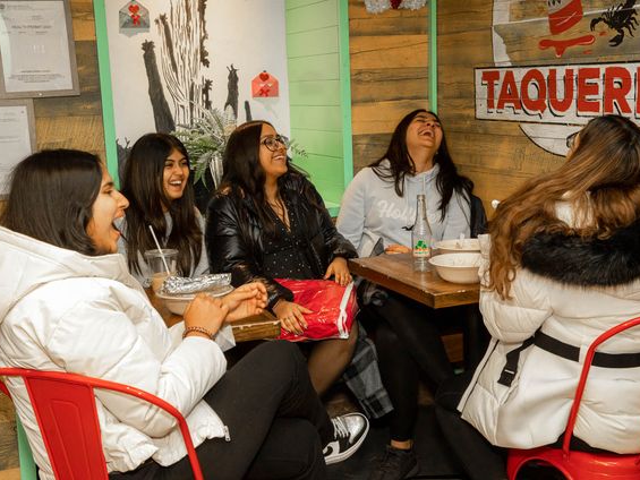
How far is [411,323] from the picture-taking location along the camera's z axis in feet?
10.7

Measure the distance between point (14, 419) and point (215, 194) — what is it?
127cm

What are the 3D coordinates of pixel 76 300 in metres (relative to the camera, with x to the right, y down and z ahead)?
(-0.57, 0.14, 1.84)

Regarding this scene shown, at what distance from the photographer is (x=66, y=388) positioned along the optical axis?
6.11 feet

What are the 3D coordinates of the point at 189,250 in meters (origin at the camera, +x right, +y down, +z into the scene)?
(-0.56, 0.05, 3.41)

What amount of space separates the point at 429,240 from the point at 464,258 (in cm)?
22

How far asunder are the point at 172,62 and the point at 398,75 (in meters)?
1.27

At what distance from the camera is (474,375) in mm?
2501

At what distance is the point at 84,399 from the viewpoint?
1849 millimetres

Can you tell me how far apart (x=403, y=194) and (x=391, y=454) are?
1306mm

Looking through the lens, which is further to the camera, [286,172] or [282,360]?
[286,172]

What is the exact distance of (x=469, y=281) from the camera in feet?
9.03

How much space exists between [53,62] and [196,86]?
1203mm

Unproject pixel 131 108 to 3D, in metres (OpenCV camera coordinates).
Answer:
(-1.04, -0.73, 4.36)

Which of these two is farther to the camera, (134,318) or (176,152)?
(176,152)

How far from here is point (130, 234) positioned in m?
3.33

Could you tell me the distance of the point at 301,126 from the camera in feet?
15.6

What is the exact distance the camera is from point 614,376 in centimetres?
215

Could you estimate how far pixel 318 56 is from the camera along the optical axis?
14.5 feet

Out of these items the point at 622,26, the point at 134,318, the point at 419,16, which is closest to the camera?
the point at 134,318

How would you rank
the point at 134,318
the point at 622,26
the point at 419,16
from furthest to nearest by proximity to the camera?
1. the point at 419,16
2. the point at 622,26
3. the point at 134,318

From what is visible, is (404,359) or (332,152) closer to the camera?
(404,359)

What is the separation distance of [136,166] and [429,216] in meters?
1.42
